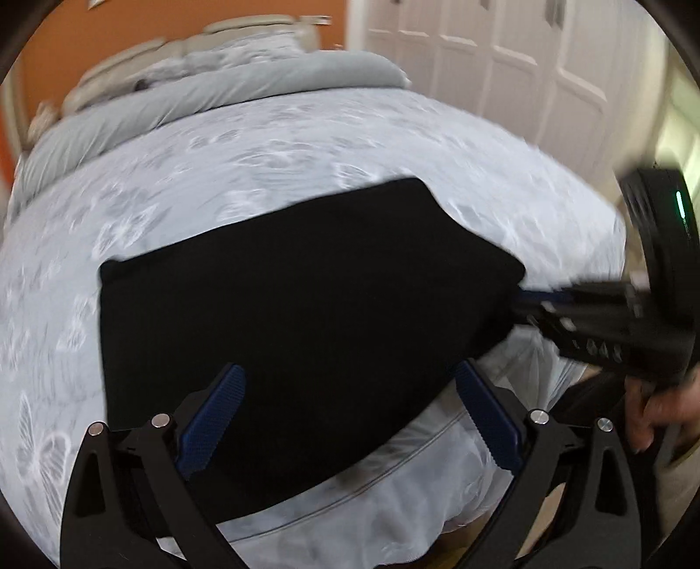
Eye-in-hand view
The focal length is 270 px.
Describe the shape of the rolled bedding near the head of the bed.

Long and roughly cylindrical

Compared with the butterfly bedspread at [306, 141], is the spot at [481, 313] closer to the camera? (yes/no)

Yes.

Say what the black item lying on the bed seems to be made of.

It seems to be made of soft fabric.

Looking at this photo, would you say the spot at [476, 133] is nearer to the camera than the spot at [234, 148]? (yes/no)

No.

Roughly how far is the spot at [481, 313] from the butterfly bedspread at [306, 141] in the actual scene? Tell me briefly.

~16.5 in

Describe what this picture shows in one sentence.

A gripper's two blue-padded jaws are in front of a piece of black cloth on a bed with a pale butterfly-patterned cover, while another hand-held gripper holds the cloth's right side.

